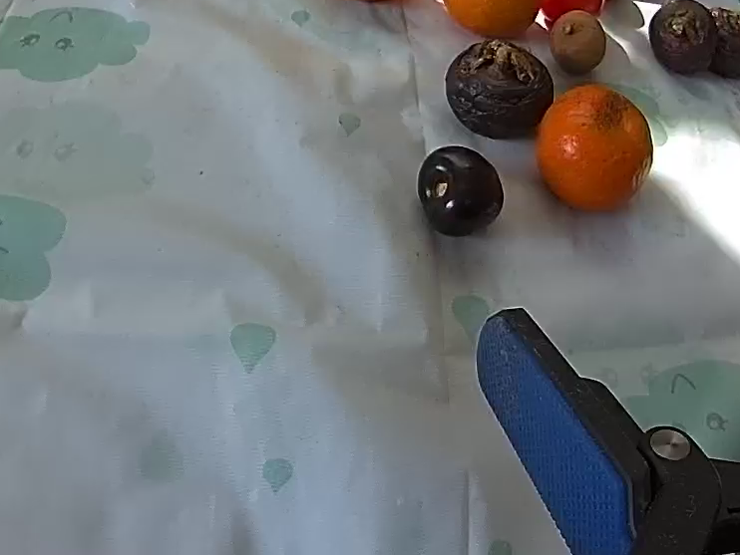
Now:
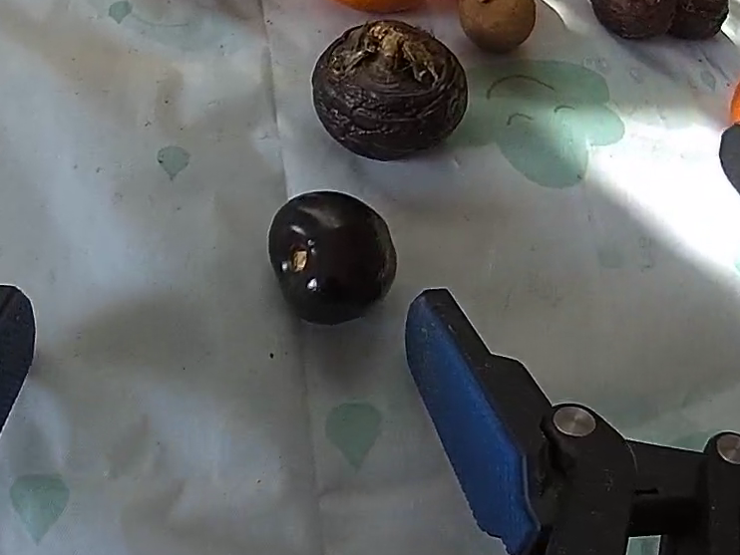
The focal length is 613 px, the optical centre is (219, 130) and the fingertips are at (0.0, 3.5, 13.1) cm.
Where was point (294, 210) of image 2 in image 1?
[437, 156]
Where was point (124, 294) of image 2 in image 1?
[313, 207]
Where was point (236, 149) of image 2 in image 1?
[390, 122]
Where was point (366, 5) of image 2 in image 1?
[483, 30]
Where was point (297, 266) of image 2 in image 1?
[438, 193]
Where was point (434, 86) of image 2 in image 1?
[531, 84]
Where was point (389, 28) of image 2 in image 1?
[501, 43]
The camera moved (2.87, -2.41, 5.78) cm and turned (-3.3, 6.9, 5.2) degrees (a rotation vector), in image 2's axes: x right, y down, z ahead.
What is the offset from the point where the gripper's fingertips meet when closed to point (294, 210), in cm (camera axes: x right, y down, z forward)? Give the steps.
Same point in image 1: (437, 156)
Lens distortion: small
With the camera's turn undone = (437, 156) rotated by (3.3, -6.9, -5.2) degrees = (357, 104)
Disparity in y = 104 - 210 = -106 px
Pixels from centre = 104 - 130 = -26 px
Depth = (focal length × move down - pixels from centre × move ahead) / disparity = (613 × (-2.41) - (-26) × 5.78) / (-106) = (-1477.33 - (-150.28)) / (-106) = -1327.05 / (-106) = 12.5 cm
Right of the camera = (x - centre x) × depth / focal length = (294 - 219) × 12.5 / 613 = 1.5 cm
Down from the camera = (y - centre y) × depth / focal length = (210 - 130) × 12.5 / 613 = 1.6 cm
From the fingertips = (right, down, depth) - fingertips = (1.5, 1.6, 12.5) - (0.0, 3.5, 13.1) = (1.5, -1.9, -0.6) cm
If I closed now, would that point be between the fingertips? no
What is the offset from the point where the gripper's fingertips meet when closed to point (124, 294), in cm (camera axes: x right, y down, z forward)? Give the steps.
Same point in image 1: (313, 207)
Lens distortion: small
With the camera's turn undone = (313, 207) rotated by (3.3, -6.9, -5.2) degrees = (243, 165)
Disparity in y = 165 - 294 = -129 px
Pixels from centre = 165 - 130 = 35 px
Depth = (focal length × move down - pixels from centre × move ahead) / disparity = (613 × (-2.41) - 35 × 5.78) / (-129) = (-1477.33 - 202.3) / (-129) = -1679.63 / (-129) = 13.0 cm
Right of the camera = (x - centre x) × depth / focal length = (124 - 219) × 13.0 / 613 = -2.0 cm
Down from the camera = (y - centre y) × depth / focal length = (294 - 130) × 13.0 / 613 = 3.5 cm
From the fingertips = (right, down, depth) - fingertips = (-2.0, 3.5, 13.0) - (0.0, 3.5, 13.1) = (-2.0, 0.0, -0.1) cm
If I closed now, would that point be between the fingertips? maybe
